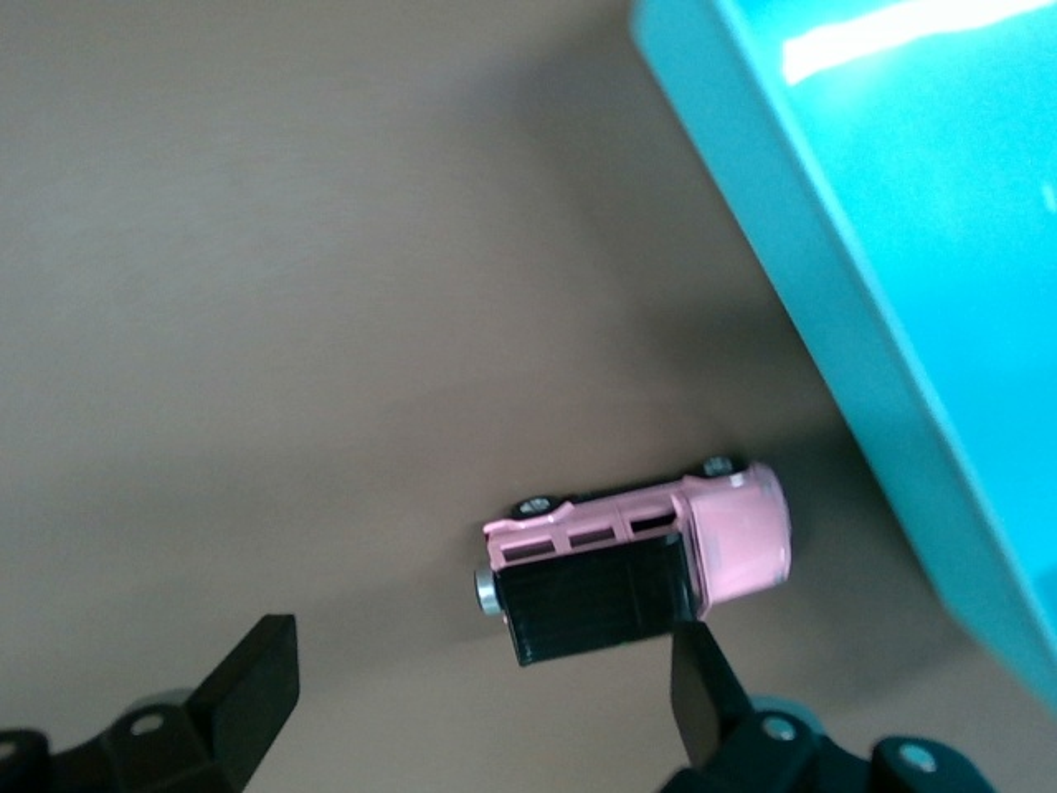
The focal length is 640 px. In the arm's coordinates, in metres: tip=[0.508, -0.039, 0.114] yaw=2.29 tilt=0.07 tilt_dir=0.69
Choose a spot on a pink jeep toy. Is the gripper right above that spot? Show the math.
Pink jeep toy: pixel (592, 570)
Where the gripper would land: (505, 488)
Offset right in the image: about 0.035 m
Offset up in the image: about -0.020 m
Image right, in the arm's axes = (cos(yaw), sin(yaw)) = (cos(2.29), sin(2.29)) = (-0.659, 0.752)
Image up, in the arm's axes = (-sin(yaw), cos(yaw)) = (-0.752, -0.659)
Move = offset right * image right + offset up * image up = 0.035 * (-0.659, 0.752) + (-0.020) * (-0.752, -0.659) = (-0.008, 0.040) m
New position = tip + move = (0.508, -0.039) + (-0.008, 0.040) = (0.500, 0.001) m
Length of the move = sqrt((-0.008)^2 + 0.040^2) = 0.041 m
Lined up (within 0.02 m)? 0.041 >= 0.02, so no
